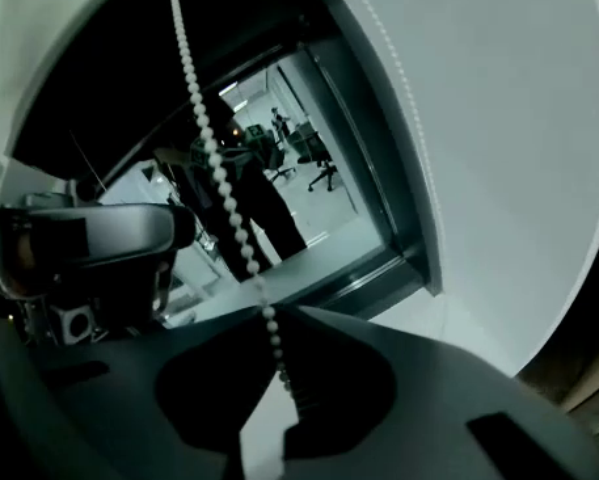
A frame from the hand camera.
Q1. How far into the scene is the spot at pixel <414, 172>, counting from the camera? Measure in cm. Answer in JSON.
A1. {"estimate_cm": 28.9}

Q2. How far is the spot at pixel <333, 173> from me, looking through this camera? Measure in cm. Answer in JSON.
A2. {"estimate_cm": 227.7}

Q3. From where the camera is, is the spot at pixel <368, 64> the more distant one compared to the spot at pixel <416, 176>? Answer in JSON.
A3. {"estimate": false}

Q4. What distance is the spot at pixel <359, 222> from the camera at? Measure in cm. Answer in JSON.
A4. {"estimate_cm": 84.9}

